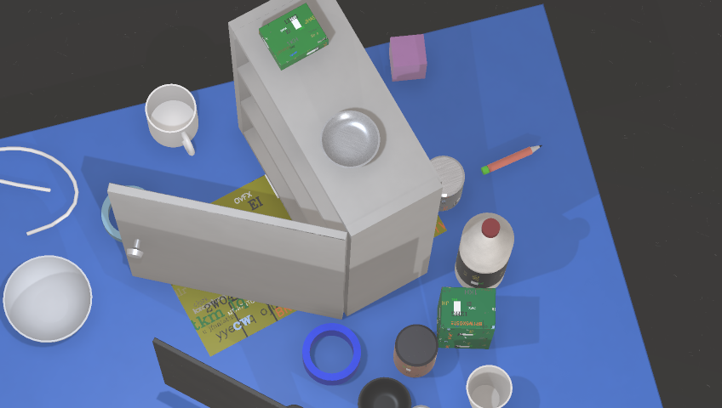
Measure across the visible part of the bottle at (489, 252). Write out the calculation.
True size ≈ 8.7 cm
Endpoints: (459, 245), (509, 257)
Size in pixels = sqrt((509 - 459)^2 + (257 - 245)^2) = 51 px
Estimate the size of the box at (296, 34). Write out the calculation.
True size ≈ 8.8 cm
Endpoints: (269, 50), (318, 22)
Size in pixels = sqrt((318 - 269)^2 + (50 - 22)^2) = 56 px
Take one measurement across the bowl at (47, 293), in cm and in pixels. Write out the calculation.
True size ≈ 15.0 cm
Endpoints: (47, 255), (47, 342)
Size in pixels = 342 - 255 = 87 px
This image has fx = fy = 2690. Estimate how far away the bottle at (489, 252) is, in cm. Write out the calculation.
Distance from the camera = focal length * true size / size in pixels = 2690 * 8.7 / 51 = 458.9 cm
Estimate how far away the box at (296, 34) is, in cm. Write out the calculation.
Distance from the camera = focal length * true size / size in pixels = 2690 * 8.8 / 56 = 422.7 cm
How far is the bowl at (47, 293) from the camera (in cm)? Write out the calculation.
Distance from the camera = focal length * true size / size in pixels = 2690 * 15.0 / 87 = 463.8 cm
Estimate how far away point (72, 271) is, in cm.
467.6
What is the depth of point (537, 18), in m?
4.842
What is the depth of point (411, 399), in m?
4.668
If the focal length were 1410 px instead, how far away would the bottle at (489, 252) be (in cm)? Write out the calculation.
Distance from the camera = focal length * true size / size in pixels = 1410 * 8.7 / 51 = 240.5 cm
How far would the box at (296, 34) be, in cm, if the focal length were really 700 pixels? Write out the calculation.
Distance from the camera = focal length * true size / size in pixels = 700 * 8.8 / 56 = 110.0 cm
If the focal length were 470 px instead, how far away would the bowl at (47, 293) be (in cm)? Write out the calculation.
Distance from the camera = focal length * true size / size in pixels = 470 * 15.0 / 87 = 81.0 cm
